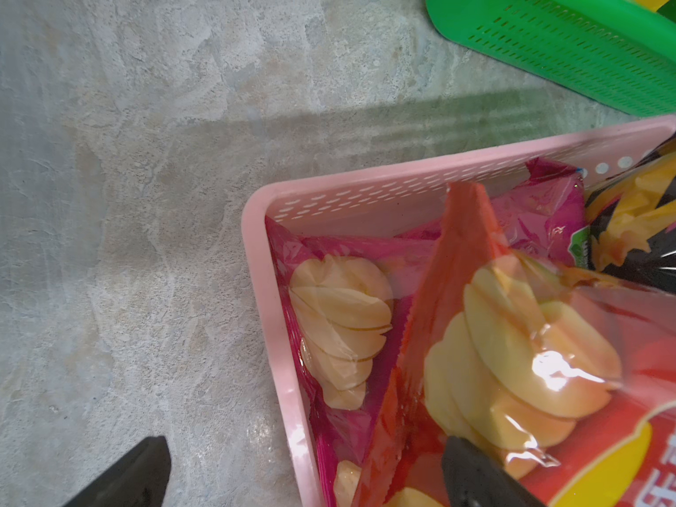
the magenta bag @ (347, 280) along-axis offset from fingertips (cm): 6.6
the orange-red bag @ (604, 429) sideways correction (cm; use signs: + is left): -8.1
end-effector offset to the green basket @ (604, 47) (cm; use signs: + is left and up and forward): -22.4, 13.2, 21.2
the magenta bag @ (347, 280) lateral side vs the fingertips: right
